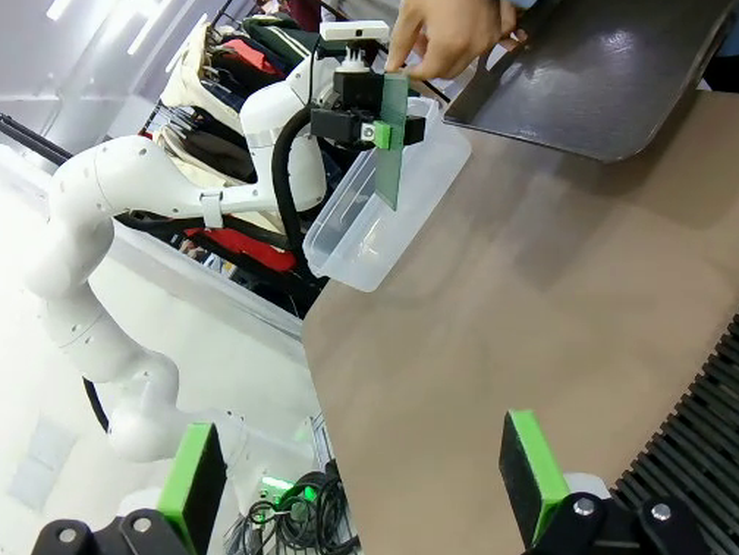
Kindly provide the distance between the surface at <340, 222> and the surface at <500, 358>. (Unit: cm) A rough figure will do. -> 51 cm
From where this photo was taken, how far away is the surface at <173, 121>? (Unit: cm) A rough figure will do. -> 192 cm
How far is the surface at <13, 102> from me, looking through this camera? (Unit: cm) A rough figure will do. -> 281 cm
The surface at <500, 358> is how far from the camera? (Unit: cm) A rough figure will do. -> 51 cm
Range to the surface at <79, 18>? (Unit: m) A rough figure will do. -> 3.02 m
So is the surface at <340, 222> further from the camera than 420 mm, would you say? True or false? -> True
